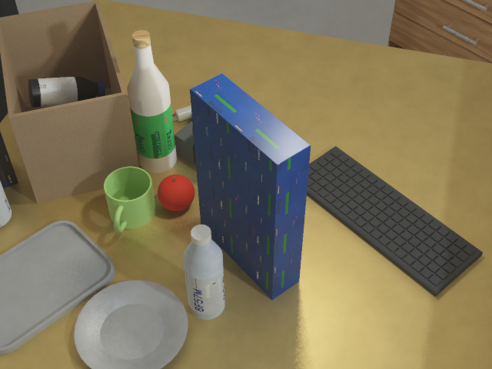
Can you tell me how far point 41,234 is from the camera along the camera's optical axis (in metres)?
1.315

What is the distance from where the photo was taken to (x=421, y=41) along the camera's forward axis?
7.785 ft

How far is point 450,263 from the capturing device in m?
1.255

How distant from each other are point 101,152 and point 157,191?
0.124 m

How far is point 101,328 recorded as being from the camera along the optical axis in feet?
3.885

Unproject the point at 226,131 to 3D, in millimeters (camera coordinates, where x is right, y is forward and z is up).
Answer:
(-29, 1055, 78)

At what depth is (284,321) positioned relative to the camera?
119.6cm

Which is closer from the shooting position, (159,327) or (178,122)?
(159,327)

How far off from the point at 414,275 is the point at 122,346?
505 millimetres

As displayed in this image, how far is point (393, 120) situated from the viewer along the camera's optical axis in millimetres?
1524

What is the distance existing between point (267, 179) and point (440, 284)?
15.88 inches

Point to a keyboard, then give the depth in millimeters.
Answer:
(389, 221), 1316 millimeters

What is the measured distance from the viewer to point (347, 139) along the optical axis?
58.49 inches

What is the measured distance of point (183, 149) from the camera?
143.5 centimetres

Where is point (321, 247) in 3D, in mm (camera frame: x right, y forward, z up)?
(136, 1298, -114)

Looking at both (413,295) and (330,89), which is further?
(330,89)

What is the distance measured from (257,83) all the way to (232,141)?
1.898 ft
